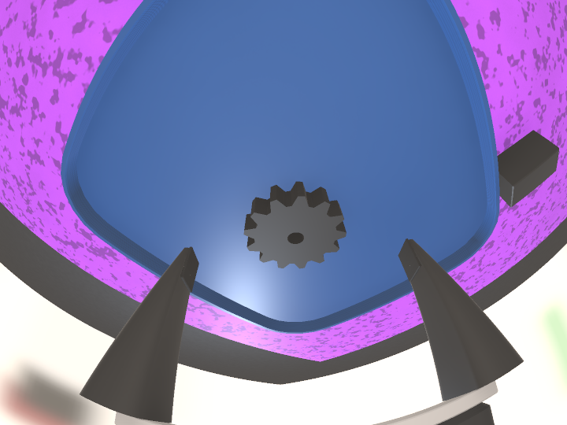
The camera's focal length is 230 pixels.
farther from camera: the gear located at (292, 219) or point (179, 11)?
The gear located at (292, 219)
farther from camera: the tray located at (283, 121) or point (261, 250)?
Point (261, 250)
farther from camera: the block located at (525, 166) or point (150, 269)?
Point (150, 269)
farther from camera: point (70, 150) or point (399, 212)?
Point (399, 212)
